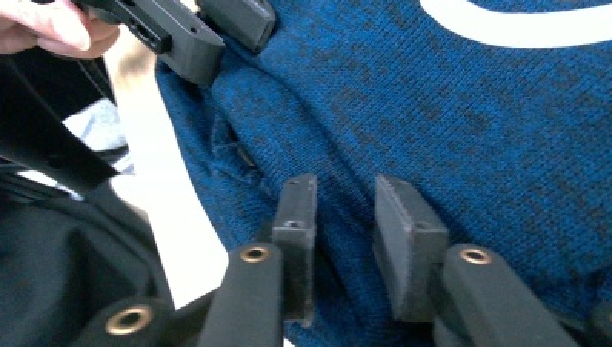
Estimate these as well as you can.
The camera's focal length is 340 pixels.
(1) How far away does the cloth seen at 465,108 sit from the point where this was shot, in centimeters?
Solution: About 11.4 centimeters.
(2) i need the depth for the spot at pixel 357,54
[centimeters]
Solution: About 14.1 centimeters.
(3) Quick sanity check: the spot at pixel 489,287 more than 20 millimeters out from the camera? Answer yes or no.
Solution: Yes.
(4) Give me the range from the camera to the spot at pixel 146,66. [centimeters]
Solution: About 23.5 centimeters.
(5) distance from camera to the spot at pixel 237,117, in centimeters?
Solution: About 15.9 centimeters.
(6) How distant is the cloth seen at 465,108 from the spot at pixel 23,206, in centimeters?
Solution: About 38.5 centimeters.
